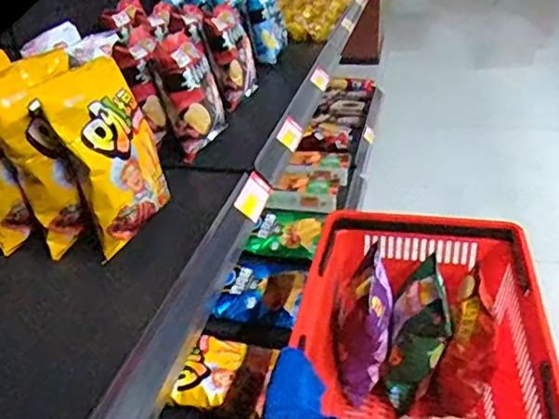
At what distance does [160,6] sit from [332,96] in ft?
2.900

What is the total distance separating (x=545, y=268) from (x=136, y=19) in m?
0.969

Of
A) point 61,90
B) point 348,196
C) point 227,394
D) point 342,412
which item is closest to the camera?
point 61,90

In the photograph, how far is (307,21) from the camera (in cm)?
135.1

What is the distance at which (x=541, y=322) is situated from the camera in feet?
2.423

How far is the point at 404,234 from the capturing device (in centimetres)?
96.7

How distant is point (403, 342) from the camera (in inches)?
34.49

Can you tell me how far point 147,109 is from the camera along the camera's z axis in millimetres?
816

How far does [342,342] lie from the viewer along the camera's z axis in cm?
89.2

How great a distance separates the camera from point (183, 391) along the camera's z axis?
31.58 inches

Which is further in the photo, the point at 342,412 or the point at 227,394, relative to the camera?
the point at 342,412

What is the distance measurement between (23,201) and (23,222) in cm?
2.5

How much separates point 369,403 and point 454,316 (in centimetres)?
19.2

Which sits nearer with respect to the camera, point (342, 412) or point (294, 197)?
point (342, 412)

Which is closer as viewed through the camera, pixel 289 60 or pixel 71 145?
pixel 71 145

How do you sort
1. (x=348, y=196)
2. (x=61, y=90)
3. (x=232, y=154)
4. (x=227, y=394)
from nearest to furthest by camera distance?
(x=61, y=90) < (x=227, y=394) < (x=232, y=154) < (x=348, y=196)

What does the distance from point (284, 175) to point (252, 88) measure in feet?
1.038

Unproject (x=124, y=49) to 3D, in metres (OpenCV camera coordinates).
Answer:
(-0.209, -0.216, 0.777)

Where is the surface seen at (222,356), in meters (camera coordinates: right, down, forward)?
(-0.085, 0.218, 0.852)

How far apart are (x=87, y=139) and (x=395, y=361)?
1.878ft

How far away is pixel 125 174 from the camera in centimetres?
61.2

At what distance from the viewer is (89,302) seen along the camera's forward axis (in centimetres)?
73.8

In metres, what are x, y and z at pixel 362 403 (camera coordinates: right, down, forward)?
(0.131, 0.306, 0.905)
